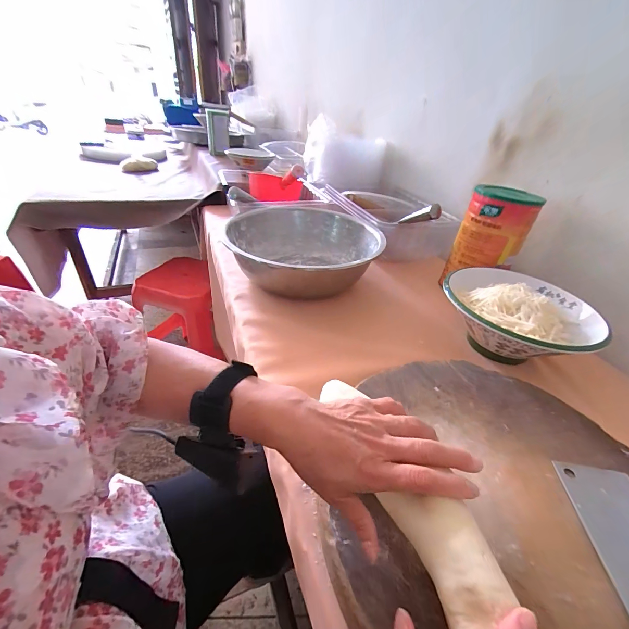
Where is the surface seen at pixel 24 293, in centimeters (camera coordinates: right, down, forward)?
(-21.9, -1.6, 23.1)

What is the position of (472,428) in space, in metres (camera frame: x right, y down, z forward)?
(0.184, 0.133, 0.357)

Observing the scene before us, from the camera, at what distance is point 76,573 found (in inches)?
7.47

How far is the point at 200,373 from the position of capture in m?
0.279

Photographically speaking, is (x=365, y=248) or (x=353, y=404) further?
(x=365, y=248)

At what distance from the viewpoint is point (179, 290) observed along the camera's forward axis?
1.060 meters

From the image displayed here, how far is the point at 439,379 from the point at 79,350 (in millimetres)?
398

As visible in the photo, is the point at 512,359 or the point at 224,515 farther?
the point at 512,359

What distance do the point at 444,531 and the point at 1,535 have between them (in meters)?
0.263

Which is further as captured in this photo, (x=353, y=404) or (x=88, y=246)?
(x=88, y=246)

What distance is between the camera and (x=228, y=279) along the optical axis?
0.661m

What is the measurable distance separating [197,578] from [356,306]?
48.6cm

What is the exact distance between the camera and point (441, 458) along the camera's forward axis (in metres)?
0.244

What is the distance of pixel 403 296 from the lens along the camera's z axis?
70.8 centimetres

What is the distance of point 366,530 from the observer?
23.9 cm

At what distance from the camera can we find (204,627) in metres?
0.729

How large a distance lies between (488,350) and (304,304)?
1.100 ft

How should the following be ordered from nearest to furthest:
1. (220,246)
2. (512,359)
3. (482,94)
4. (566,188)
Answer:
1. (512,359)
2. (566,188)
3. (220,246)
4. (482,94)

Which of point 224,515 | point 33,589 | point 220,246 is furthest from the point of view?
point 220,246

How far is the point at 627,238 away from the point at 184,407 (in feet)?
2.654

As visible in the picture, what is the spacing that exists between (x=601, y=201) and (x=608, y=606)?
65.7 centimetres

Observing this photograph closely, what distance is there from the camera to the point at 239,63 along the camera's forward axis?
2.267 m

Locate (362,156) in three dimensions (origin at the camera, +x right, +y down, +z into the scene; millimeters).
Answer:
(161, -534, 1037)
